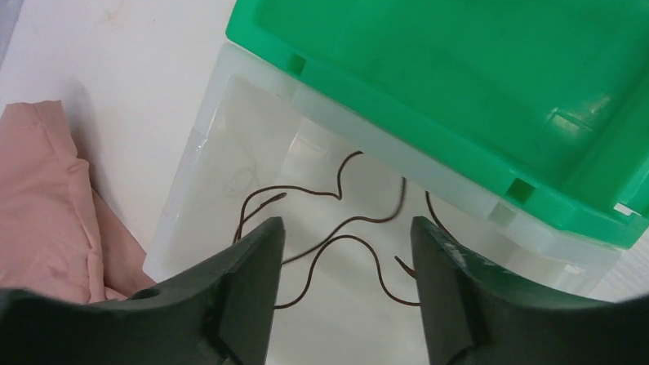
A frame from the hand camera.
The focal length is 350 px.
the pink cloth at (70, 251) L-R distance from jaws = 211 mm left
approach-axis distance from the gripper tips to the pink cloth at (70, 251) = 47 mm
